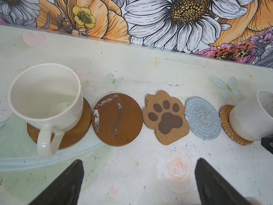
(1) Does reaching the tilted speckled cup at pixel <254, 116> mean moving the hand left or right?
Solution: Confirmed: right.
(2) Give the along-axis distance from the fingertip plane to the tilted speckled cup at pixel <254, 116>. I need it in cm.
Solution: Roughly 17.2 cm ahead of the tips.
